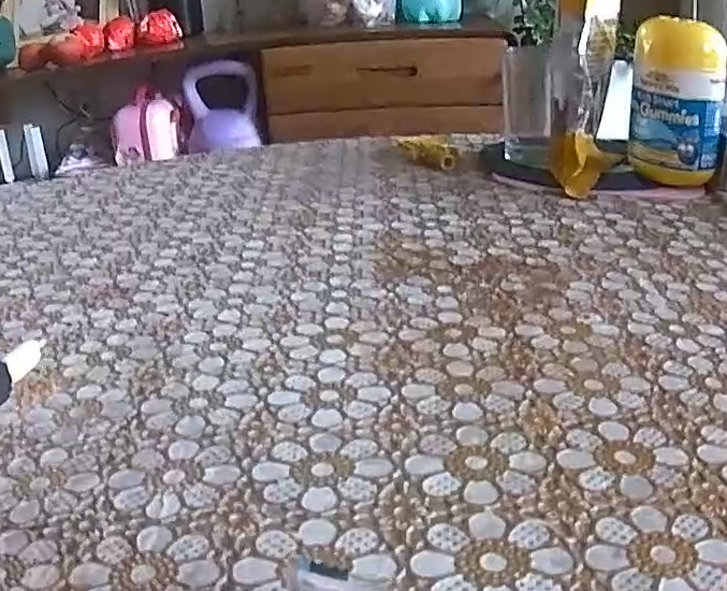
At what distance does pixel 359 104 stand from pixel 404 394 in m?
1.398

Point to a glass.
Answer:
(528, 107)

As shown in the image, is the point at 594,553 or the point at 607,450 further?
the point at 607,450

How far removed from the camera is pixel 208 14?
1872 millimetres

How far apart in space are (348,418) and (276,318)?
3.51 inches

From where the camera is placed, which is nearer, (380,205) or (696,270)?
(696,270)

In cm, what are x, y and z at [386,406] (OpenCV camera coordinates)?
(0.8, 3.8, 27.7)

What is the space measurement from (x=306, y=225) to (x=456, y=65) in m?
1.216

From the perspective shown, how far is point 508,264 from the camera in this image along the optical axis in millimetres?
391

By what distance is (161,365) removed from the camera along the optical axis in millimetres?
314

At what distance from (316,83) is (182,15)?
0.441 meters

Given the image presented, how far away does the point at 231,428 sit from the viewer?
26.8cm

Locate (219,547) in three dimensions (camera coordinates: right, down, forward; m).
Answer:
(-0.040, 0.069, 0.213)

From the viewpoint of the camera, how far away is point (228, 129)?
1662 millimetres

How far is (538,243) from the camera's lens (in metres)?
0.416

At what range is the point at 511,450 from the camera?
24.8 centimetres

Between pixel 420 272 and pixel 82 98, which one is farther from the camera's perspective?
pixel 82 98

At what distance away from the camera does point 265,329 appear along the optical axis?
0.338 meters
